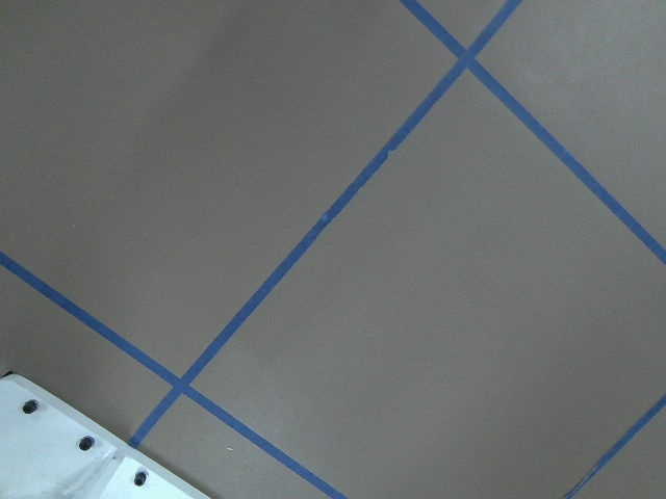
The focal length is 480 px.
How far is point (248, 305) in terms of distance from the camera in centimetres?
44.5

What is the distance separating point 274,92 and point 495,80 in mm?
193

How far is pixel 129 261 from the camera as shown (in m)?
0.429

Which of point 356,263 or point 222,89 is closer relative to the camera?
point 222,89

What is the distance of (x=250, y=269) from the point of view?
439 millimetres

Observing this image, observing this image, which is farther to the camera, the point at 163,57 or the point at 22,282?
the point at 22,282

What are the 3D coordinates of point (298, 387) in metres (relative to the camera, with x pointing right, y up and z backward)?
(-0.034, -0.130, -0.465)

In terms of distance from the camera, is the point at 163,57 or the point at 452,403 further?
the point at 452,403

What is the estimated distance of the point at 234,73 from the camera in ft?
1.327

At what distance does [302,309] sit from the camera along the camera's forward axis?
1.476 ft

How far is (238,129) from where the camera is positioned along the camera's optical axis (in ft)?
1.357

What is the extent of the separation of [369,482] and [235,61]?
1.380ft

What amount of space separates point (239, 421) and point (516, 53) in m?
0.421

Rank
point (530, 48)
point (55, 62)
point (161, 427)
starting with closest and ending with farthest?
point (55, 62) → point (530, 48) → point (161, 427)

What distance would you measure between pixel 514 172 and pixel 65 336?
434 millimetres

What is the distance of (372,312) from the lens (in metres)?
0.456

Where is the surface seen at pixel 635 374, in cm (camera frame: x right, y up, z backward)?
(30.7, -12.5, -49.1)

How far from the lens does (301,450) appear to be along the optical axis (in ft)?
1.571

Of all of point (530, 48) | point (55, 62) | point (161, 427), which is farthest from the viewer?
point (161, 427)

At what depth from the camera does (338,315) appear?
1.489 feet

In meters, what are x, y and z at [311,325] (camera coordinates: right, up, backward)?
(-0.021, -0.069, -0.454)

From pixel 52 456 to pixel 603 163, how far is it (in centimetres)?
57.5

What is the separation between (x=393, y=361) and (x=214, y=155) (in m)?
0.253
